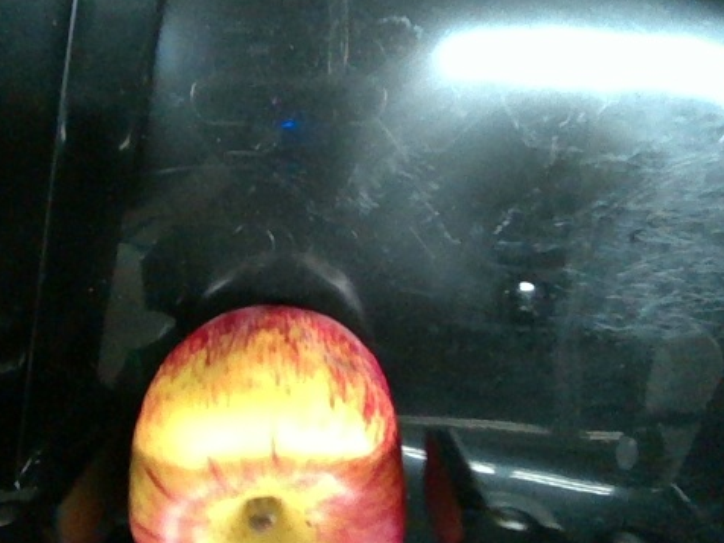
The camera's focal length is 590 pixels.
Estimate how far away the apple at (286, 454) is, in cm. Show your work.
Actual size: about 6.1 cm
Edge pixels: (133, 454), (399, 454)
Size in the image = 399 - 133 = 266 px
Depth = focal length * actual size / size in the image = 590 * 6.1 / 266 = 13.5 cm
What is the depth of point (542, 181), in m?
0.175
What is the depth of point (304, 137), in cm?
17.3
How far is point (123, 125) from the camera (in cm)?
17.2
